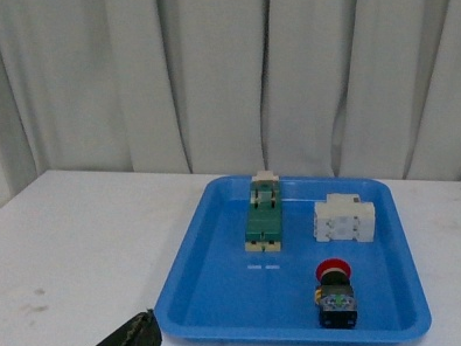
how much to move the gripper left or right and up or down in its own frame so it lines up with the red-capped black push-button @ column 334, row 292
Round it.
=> 0.03 metres right, 0.22 metres down
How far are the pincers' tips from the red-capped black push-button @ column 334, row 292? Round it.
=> roughly 0.36 metres
